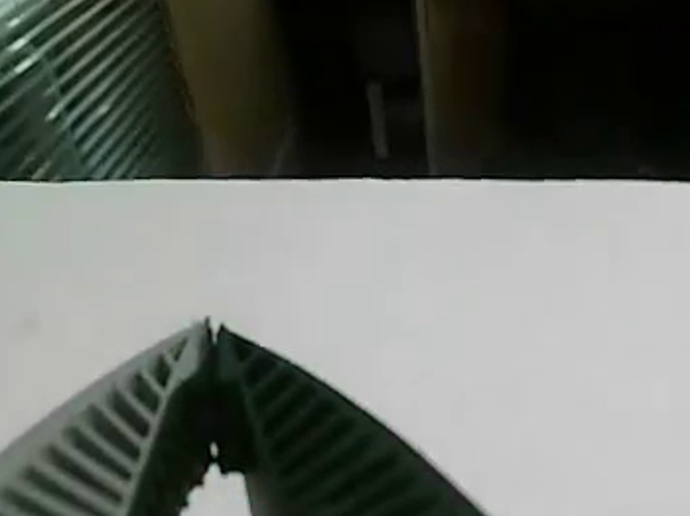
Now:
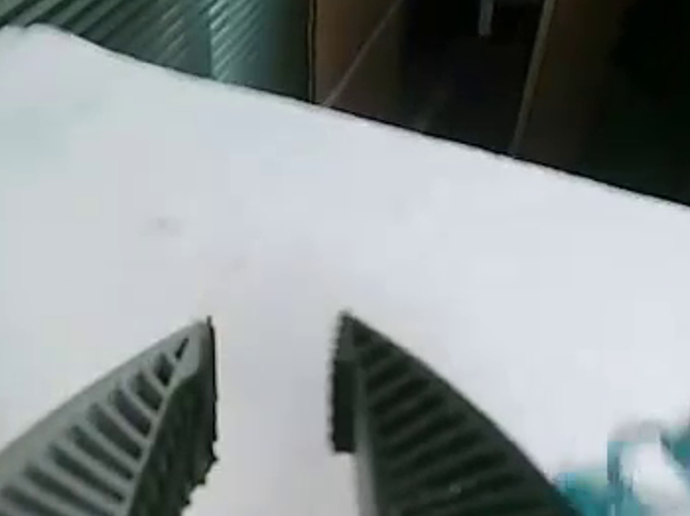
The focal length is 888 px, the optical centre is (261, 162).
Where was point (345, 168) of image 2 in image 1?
[237, 223]
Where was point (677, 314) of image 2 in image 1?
[623, 274]
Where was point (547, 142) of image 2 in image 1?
hidden
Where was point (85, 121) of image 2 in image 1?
out of view
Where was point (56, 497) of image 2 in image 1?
on the gripper
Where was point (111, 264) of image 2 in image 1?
out of view
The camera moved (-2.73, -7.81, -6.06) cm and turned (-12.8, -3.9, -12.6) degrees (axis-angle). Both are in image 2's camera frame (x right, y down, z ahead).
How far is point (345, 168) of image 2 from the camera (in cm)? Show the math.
Match in image 1: (237, 223)
Lens distortion: small
With the camera's turn undone = (237, 223) rotated by (12.8, 3.9, 12.6) degrees = (306, 25)
Parallax in y = 25 − 168 = -143 px
Pixels from centre = 25 − 162 = -137 px
Depth = (focal length × move down − pixels from centre × move ahead) / parallax = (888 × (-7.81) − (-137) × (-6.06)) / (-143) = (-6935.28 − 830.22) / (-143) = -7765.5 / (-143) = 54.3 cm
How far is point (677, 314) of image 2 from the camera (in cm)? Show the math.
Match in image 1: (623, 274)
Lens distortion: small
With the camera's turn undone = (623, 274) rotated by (12.8, 3.9, 12.6) degrees = (678, 161)
Parallax in y = 161 − 314 = -153 px
Pixels from centre = 161 − 162 = -1 px
Depth = (focal length × move down − pixels from centre × move ahead) / parallax = (888 × (-7.81) − (-1) × (-6.06)) / (-153) = (-6935.28 − 6.06) / (-153) = -6941.34 / (-153) = 45.4 cm
